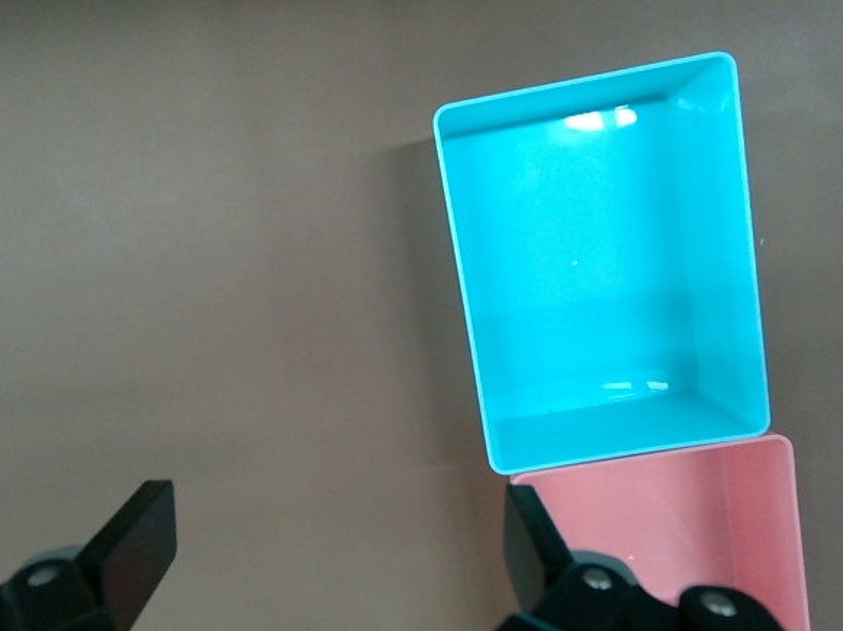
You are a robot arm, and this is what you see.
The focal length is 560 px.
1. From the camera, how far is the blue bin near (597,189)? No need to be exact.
55 centimetres
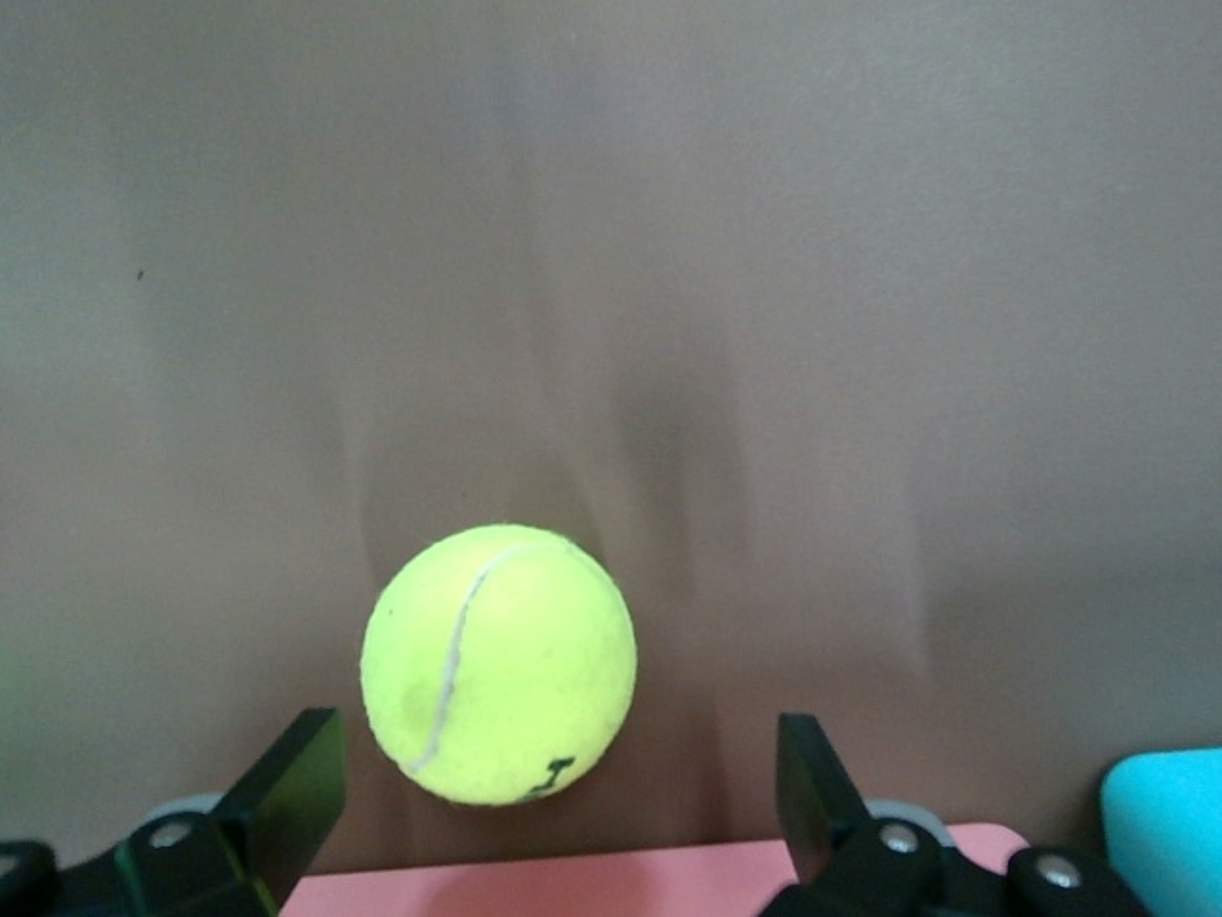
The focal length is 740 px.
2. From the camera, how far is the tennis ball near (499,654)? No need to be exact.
15 centimetres
